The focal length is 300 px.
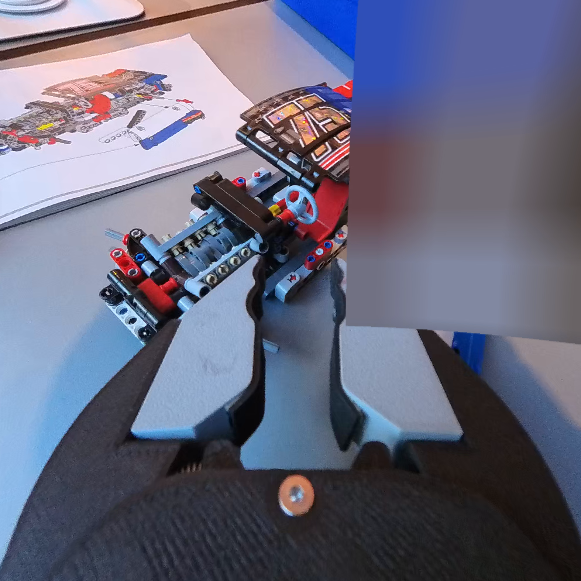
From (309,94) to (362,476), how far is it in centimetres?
20.9

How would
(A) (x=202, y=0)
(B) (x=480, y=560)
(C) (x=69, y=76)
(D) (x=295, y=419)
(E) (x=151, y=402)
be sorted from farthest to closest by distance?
1. (A) (x=202, y=0)
2. (C) (x=69, y=76)
3. (D) (x=295, y=419)
4. (E) (x=151, y=402)
5. (B) (x=480, y=560)

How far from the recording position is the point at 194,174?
0.242 meters

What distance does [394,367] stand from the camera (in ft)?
0.253

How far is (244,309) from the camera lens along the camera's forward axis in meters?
0.098

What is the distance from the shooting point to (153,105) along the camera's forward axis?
279mm

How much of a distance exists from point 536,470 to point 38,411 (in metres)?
0.197

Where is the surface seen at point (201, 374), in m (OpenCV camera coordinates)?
(-0.022, 0.021, 0.077)

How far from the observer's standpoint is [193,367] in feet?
0.259

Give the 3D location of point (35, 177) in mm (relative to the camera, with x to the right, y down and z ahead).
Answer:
(-182, -81, 220)

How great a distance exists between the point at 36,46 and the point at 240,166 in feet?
0.899

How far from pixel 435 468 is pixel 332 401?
28mm

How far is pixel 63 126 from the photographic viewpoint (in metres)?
0.251

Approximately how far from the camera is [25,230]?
20.3cm

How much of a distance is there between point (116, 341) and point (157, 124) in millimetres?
200

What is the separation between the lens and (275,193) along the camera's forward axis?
0.641 feet

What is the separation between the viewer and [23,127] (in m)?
0.246

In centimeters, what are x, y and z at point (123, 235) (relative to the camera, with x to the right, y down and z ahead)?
(-10.3, -3.4, 18.8)

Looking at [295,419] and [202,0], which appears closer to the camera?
[295,419]

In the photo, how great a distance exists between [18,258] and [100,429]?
7.40 inches

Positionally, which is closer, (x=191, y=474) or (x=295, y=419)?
(x=191, y=474)

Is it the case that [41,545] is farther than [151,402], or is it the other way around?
[151,402]

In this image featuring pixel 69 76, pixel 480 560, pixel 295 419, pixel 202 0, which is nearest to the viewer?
pixel 480 560
